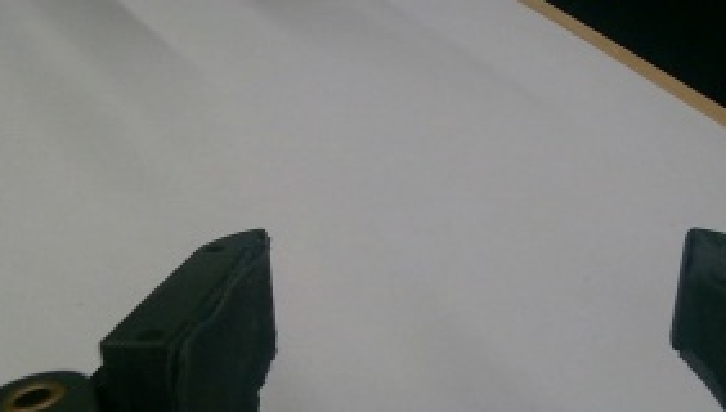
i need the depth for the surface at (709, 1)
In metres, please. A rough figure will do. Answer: Close to 1.58 metres.
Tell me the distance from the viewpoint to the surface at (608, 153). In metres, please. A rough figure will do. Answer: The depth is 0.31 metres.
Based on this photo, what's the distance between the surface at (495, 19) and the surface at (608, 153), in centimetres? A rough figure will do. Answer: The distance is about 16 centimetres.
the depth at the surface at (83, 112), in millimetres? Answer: Maybe 233 millimetres.
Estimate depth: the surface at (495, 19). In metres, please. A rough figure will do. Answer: I'd estimate 0.42 metres.
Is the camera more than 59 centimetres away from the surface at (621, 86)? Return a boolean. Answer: false
